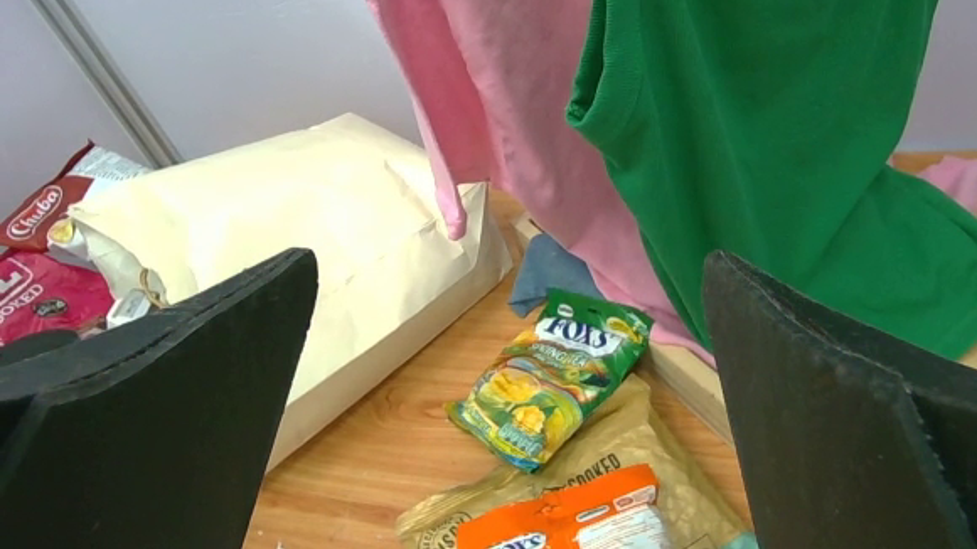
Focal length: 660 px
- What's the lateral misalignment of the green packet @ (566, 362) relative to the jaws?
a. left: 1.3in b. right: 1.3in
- b
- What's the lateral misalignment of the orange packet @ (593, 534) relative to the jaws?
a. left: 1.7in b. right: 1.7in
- b
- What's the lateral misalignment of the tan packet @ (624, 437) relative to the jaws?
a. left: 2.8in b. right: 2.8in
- b
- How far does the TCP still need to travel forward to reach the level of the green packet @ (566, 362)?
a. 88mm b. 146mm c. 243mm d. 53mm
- b
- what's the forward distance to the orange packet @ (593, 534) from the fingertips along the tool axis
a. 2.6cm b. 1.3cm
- b
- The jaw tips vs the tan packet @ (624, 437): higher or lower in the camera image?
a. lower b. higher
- b
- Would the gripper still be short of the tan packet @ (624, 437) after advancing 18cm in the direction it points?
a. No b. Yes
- a
